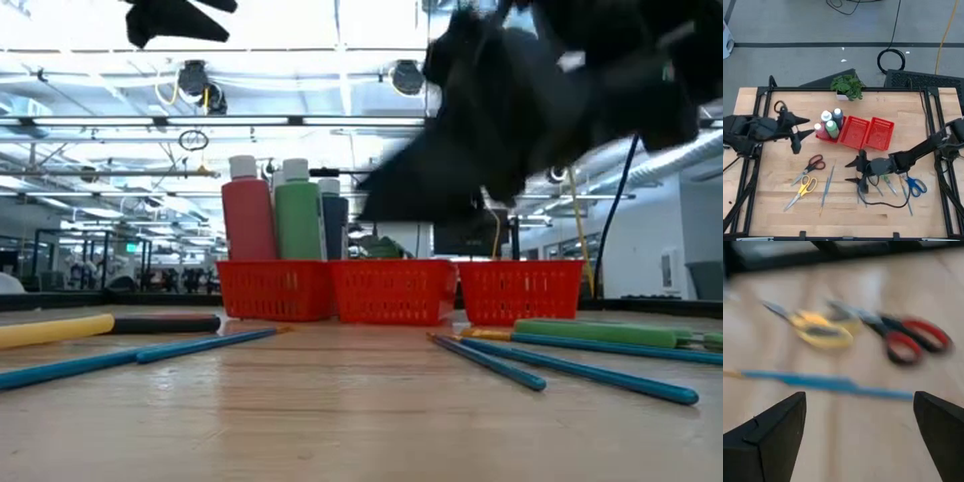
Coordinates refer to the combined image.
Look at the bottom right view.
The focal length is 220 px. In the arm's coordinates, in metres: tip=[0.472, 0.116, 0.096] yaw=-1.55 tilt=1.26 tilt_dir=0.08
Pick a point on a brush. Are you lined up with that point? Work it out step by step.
Brush: at (817, 382)
Spot straight below the gripper: (871, 471)
Error right in the image ≈ -0.046 m
Error up in the image ≈ 0.092 m
Image right, in the arm's axes = (cos(yaw), sin(yaw)) = (cos(-1.55), sin(-1.55)) = (0.021, -1.000)
Image up, in the arm's axes = (-sin(yaw), cos(yaw)) = (1.000, 0.021)
Move = error right × image right + error up × image up = -0.046 × (0.021, -1.000) + 0.092 × (1.000, 0.021) = (0.091, 0.048) m
Target = tip + move = (0.472, 0.116) + (0.091, 0.048) = (0.563, 0.164) m
Distance to move = √(0.091² + 0.048²) = 0.103 m
Lined up (within 0.02 m)? 0.103 ≥ 0.02, so no
